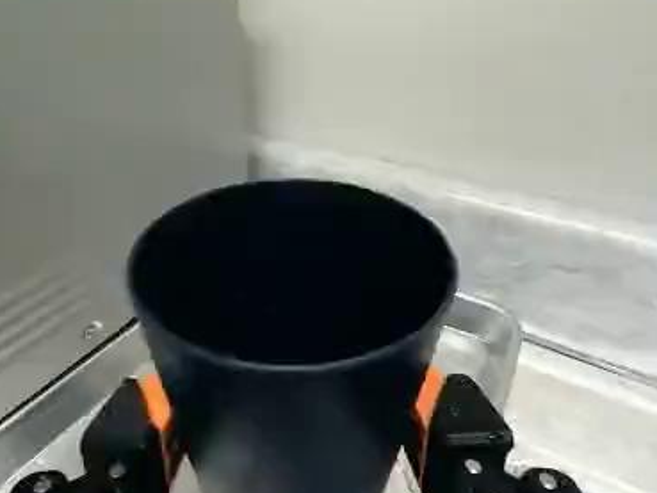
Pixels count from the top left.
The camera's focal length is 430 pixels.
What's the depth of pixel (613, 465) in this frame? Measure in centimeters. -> It's 25.4 cm away.
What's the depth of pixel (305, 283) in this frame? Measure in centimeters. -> It's 15.7 cm away.
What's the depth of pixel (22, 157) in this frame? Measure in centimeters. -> It's 18.8 cm away.
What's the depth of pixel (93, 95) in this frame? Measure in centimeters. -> It's 21.0 cm away.
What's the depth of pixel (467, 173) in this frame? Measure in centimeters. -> It's 34.8 cm away.
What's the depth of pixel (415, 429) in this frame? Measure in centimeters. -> It's 13.3 cm away.
